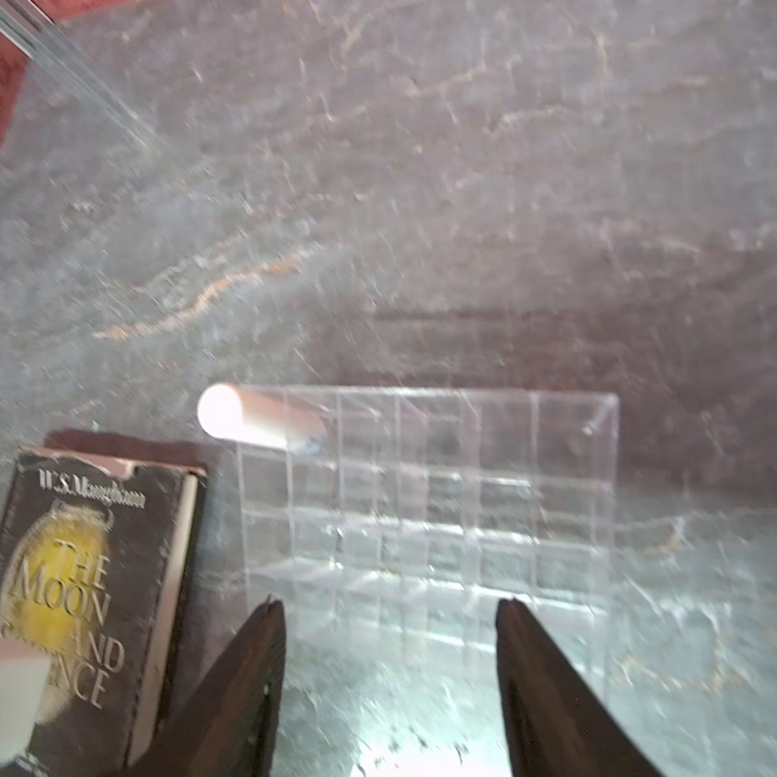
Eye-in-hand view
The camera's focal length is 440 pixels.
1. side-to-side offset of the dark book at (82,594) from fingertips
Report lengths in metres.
Just about 0.175 m left.
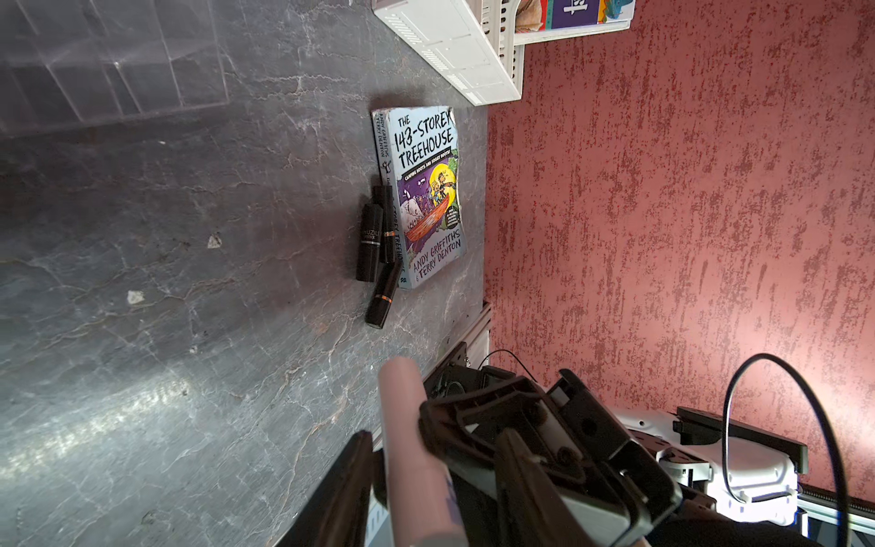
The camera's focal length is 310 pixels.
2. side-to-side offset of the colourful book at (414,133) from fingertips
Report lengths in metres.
Just about 0.022 m left.
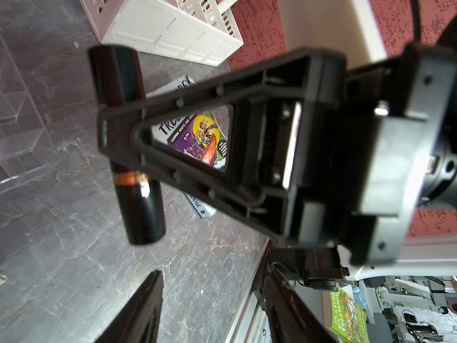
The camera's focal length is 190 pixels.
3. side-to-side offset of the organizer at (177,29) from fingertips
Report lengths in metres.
Just about 0.059 m left.
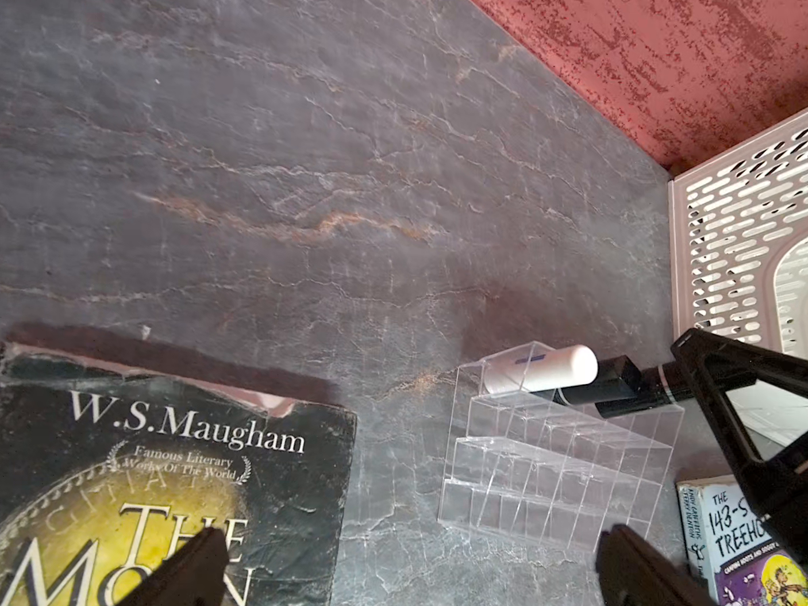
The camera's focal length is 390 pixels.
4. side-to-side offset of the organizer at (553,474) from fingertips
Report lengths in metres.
Just about 0.106 m right.
